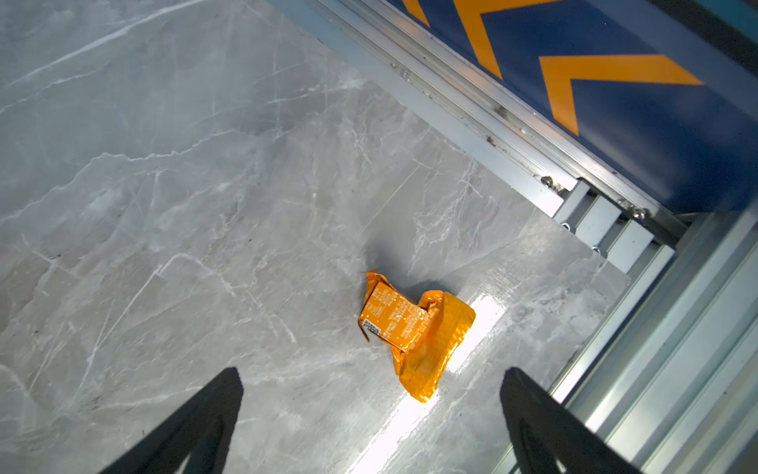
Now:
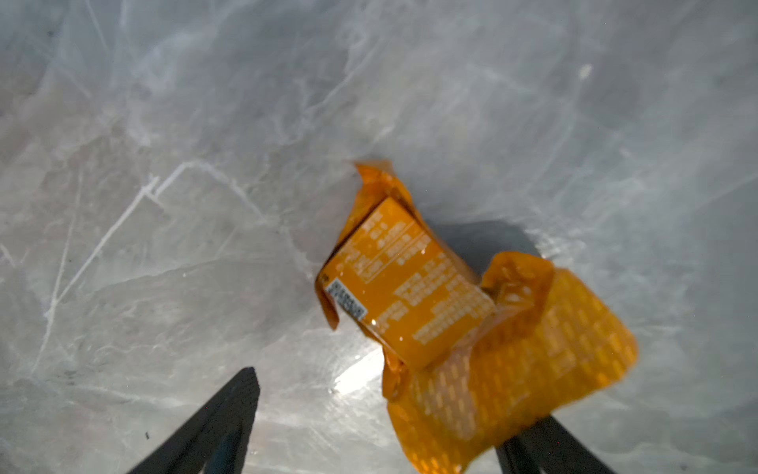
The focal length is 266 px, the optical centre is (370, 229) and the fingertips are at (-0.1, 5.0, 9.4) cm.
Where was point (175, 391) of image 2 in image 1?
[163, 388]
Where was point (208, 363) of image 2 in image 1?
[183, 361]
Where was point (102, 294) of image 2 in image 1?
[125, 335]
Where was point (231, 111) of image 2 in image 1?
[195, 230]
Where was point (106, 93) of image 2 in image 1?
[141, 233]
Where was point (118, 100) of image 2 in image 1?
[146, 235]
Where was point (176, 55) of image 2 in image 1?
[172, 214]
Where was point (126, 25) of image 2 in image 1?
[152, 206]
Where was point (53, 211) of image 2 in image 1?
[105, 294]
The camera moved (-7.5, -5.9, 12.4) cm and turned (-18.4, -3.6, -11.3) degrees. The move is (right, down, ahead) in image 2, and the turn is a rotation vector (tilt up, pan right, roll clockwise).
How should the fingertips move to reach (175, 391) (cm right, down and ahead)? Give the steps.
Same point in image 1: (163, 388)
Lens distortion: small
With the camera's turn undone = (163, 388) rotated by (18.4, 3.6, 11.3) degrees = (192, 250)
Parallax in y = 250 - 391 = -141 px
Pixels from centre = 250 - 229 = 21 px
Depth = (focal length * move down - pixels from centre * move ahead) / parallax = (266 * (-5.9) - 21 * 12.4) / (-141) = (-1569.4 - 260.4) / (-141) = -1829.8 / (-141) = 13.0 cm
Right of the camera: about -9.5 cm
Down from the camera: about 7.4 cm
From the fingertips = (right, down, depth) - fingertips = (-9.5, 7.4, 13.0) - (-0.1, 5.0, 9.4) = (-9.4, 2.4, 3.6) cm
Is that point where the fingertips would close? no
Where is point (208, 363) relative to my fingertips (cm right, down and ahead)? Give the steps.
Same point in image 1: (183, 361)
Lens distortion: small
With the camera's turn undone = (183, 361) rotated by (18.4, 3.6, 11.3) degrees = (208, 232)
Parallax in y = 232 - 363 = -131 px
Pixels from centre = 232 - 229 = 3 px
Depth = (focal length * move down - pixels from centre * move ahead) / parallax = (266 * (-5.9) - 3 * 12.4) / (-131) = (-1569.4 - 37.2) / (-131) = -1606.6 / (-131) = 12.3 cm
Right of the camera: about -7.5 cm
Down from the camera: about 5.8 cm
From the fingertips = (right, down, depth) - fingertips = (-7.5, 5.8, 12.3) - (-0.1, 5.0, 9.4) = (-7.4, 0.8, 2.9) cm
Is that point where the fingertips would close? no
